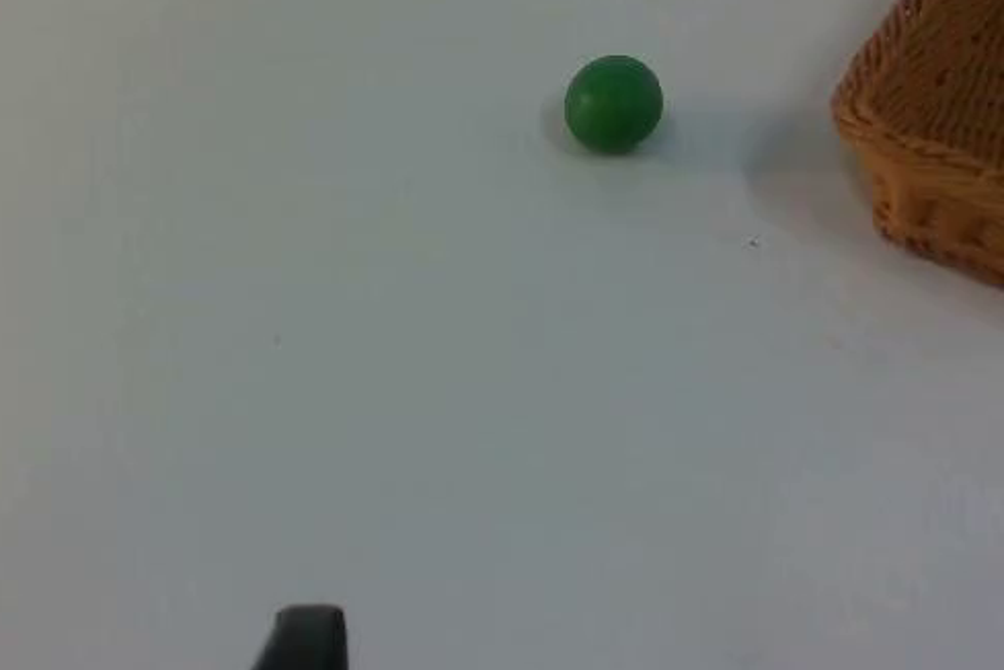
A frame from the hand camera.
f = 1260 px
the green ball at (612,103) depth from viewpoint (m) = 0.57
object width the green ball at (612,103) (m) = 0.04
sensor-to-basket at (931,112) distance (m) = 0.58
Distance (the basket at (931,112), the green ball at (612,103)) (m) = 0.15
